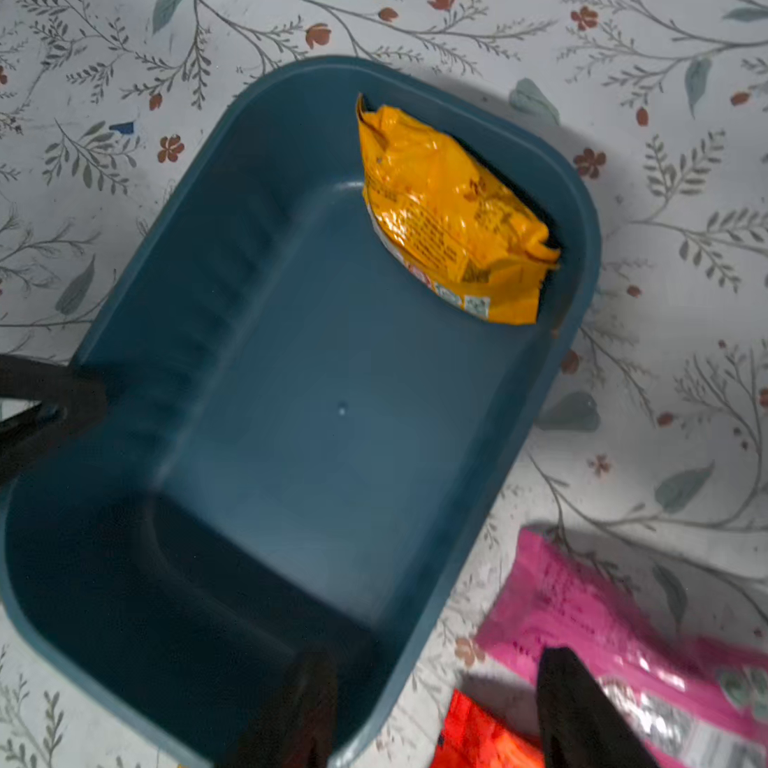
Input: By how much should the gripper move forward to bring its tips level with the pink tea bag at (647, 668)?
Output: ~5.0 cm
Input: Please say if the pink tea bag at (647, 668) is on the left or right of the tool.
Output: Right
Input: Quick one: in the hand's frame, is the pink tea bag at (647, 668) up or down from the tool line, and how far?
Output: 6.8 cm down
